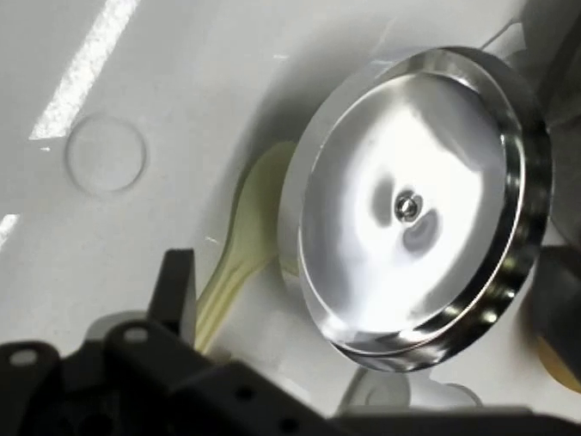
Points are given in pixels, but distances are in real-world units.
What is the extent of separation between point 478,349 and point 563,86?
0.14 metres

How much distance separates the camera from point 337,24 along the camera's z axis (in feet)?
0.81

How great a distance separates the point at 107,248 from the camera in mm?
211

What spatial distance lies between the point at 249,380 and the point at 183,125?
0.14 meters

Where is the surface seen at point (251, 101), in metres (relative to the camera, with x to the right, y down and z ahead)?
(-0.015, -0.043, 0.232)

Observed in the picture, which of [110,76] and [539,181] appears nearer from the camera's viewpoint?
[110,76]

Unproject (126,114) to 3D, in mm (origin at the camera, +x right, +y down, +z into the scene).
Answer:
(-55, -34, 205)

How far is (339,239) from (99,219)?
9.2cm

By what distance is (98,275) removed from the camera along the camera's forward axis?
0.21 meters

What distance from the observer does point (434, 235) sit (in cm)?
27.5

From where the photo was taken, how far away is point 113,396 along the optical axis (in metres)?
0.11

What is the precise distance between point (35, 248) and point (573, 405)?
0.36 metres

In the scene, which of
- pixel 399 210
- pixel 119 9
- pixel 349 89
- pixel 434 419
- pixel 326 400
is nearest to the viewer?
pixel 434 419

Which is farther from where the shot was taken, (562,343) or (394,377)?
(394,377)

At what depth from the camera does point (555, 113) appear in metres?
0.30

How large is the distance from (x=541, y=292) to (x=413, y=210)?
108 millimetres

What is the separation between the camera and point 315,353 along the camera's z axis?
11.00 inches

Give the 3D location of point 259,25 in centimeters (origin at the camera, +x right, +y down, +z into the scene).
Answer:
(-1.1, -7.0, 22.8)

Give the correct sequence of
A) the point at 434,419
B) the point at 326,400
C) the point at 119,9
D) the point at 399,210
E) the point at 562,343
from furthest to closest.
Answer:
1. the point at 326,400
2. the point at 399,210
3. the point at 119,9
4. the point at 562,343
5. the point at 434,419

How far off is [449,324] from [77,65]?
0.612 ft

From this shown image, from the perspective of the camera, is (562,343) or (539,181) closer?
(562,343)

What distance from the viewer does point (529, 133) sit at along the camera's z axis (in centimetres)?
27.5

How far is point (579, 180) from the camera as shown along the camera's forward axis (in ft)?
1.03
